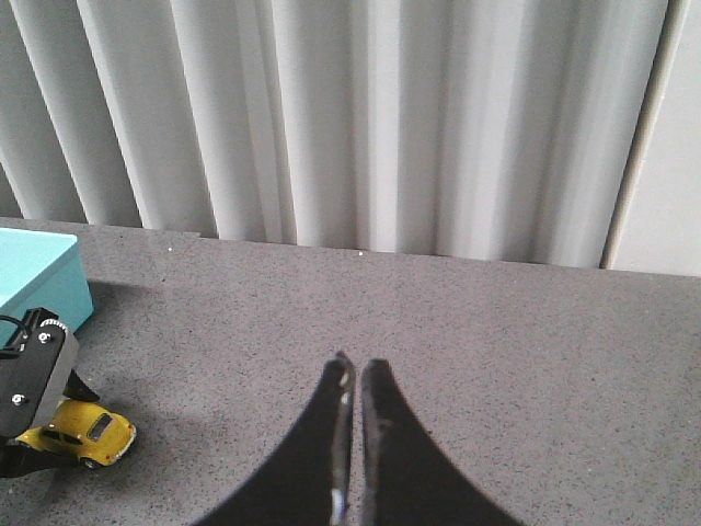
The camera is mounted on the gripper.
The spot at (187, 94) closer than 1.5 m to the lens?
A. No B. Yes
B

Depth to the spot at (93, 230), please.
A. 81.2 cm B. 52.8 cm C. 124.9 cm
A

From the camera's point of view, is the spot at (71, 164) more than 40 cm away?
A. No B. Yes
B

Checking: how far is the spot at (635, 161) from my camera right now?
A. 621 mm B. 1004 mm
A

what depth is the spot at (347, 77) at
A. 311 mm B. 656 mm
B

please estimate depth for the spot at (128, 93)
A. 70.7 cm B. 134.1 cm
A

